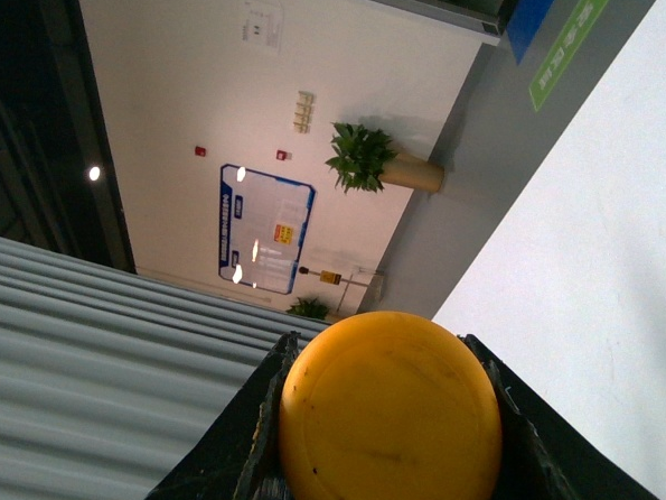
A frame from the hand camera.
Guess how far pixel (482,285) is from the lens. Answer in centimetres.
63.0 cm.
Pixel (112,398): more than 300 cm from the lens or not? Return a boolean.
False
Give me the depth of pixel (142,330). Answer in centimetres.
157.3 cm.
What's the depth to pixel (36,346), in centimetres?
145.3 cm.
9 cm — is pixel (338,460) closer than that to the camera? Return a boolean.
True
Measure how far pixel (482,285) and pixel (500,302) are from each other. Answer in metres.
0.069 m.
